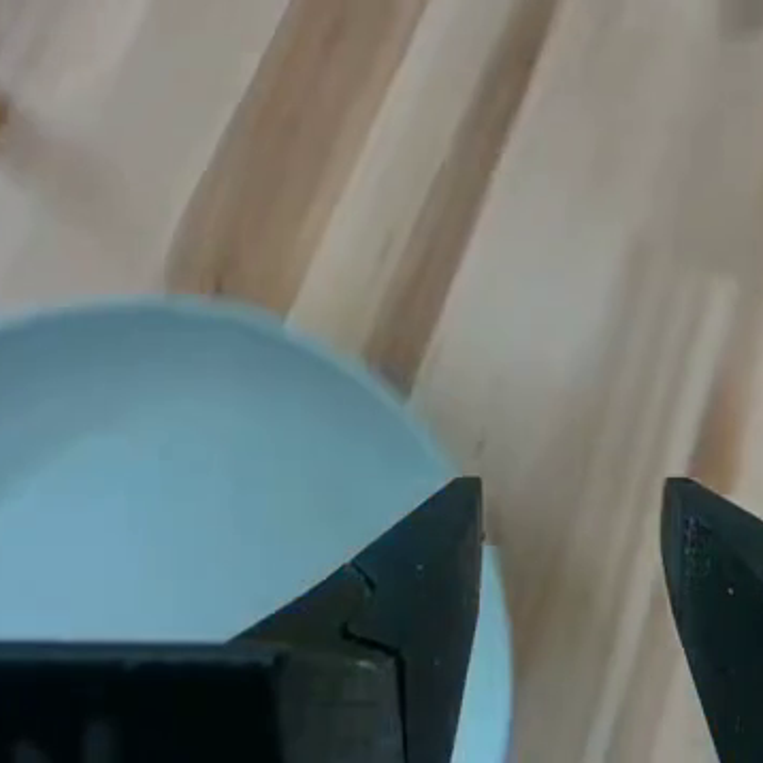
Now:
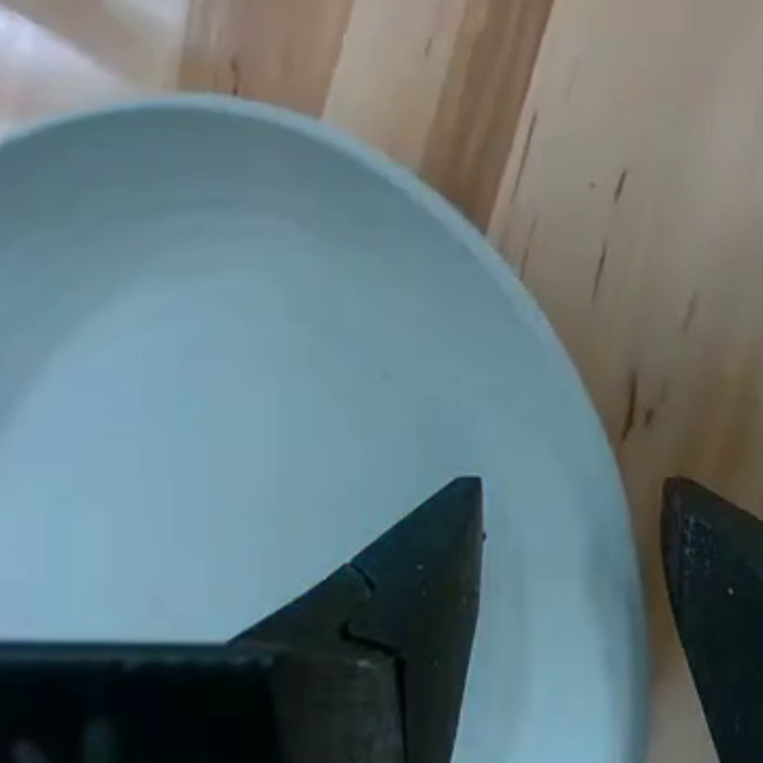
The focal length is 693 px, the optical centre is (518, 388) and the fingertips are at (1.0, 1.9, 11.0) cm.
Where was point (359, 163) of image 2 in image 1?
[311, 356]
